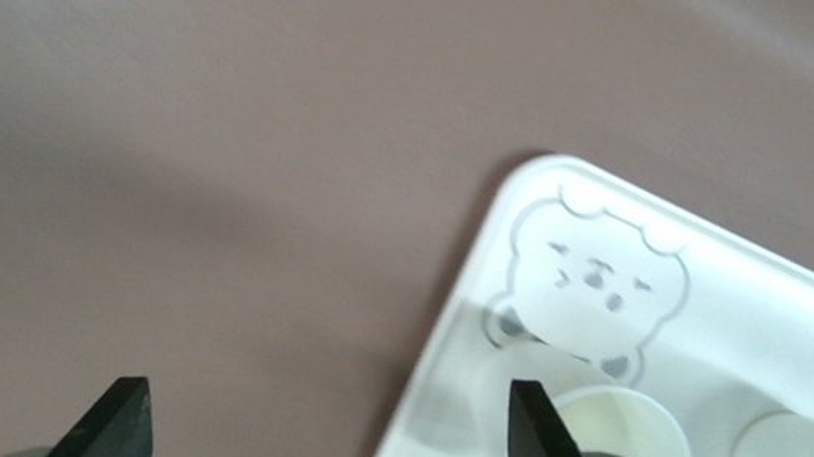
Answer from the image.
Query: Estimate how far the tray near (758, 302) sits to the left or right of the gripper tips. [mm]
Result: 218 millimetres right
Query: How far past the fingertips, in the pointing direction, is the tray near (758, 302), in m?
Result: roughly 0.157 metres
